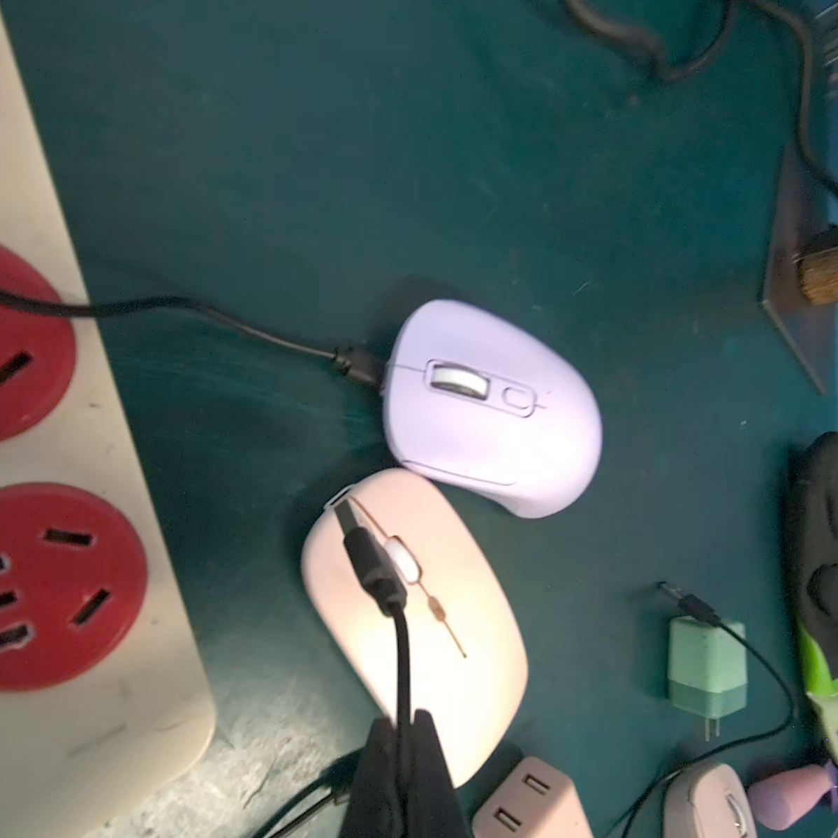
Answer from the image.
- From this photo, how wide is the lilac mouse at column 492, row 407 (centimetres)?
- 5.6 cm
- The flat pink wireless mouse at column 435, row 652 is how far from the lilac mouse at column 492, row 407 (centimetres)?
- 7.4 cm
